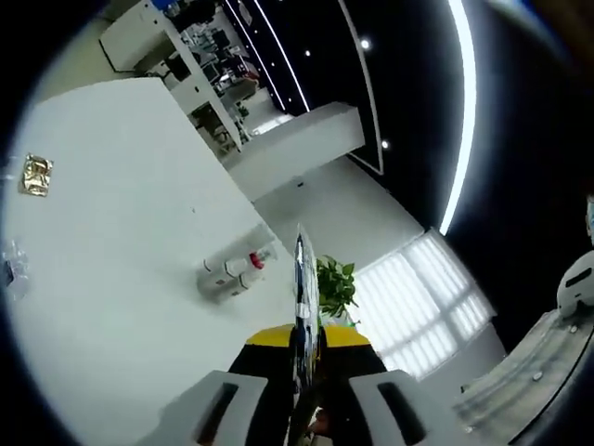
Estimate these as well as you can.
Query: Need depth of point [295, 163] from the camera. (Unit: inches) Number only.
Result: 115.4
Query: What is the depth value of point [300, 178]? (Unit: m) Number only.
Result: 3.933
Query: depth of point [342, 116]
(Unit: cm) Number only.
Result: 254.9
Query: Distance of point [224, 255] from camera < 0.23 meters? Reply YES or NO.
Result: NO
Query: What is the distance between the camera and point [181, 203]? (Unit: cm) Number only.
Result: 41.5
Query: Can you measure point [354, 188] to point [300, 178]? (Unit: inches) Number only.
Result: 45.8
